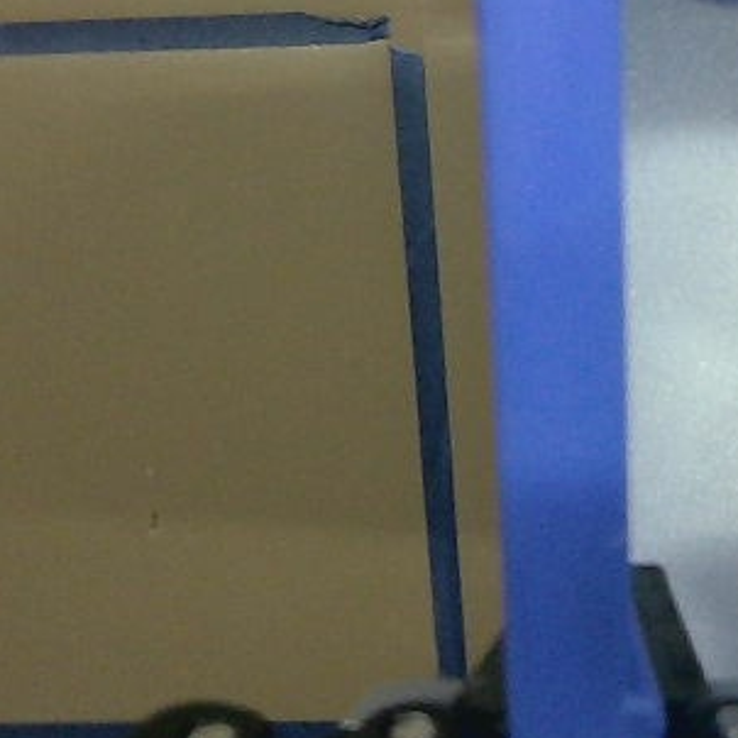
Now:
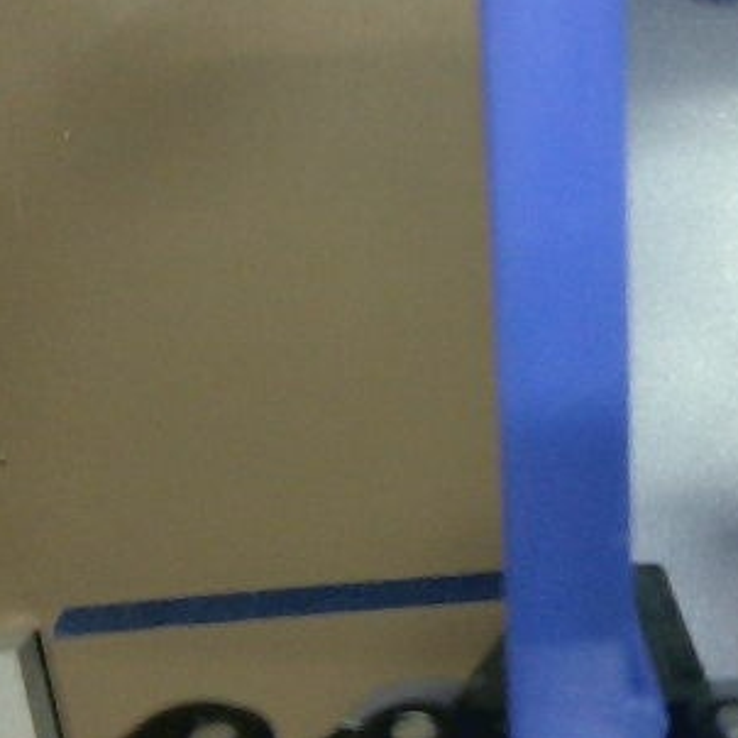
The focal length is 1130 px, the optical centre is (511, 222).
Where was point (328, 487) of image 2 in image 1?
out of view
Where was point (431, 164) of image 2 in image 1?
out of view
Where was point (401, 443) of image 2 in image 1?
out of view
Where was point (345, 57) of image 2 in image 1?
out of view
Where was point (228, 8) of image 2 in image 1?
out of view
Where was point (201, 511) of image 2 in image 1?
out of view
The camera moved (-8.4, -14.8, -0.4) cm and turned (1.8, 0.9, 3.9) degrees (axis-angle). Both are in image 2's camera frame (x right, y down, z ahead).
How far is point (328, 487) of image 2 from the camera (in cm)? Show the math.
Same point in image 1: out of view, so can't triangulate
Depth ≈ 33.6 cm
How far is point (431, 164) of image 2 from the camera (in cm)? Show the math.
Same point in image 1: out of view, so can't triangulate
Depth ≈ 31.7 cm
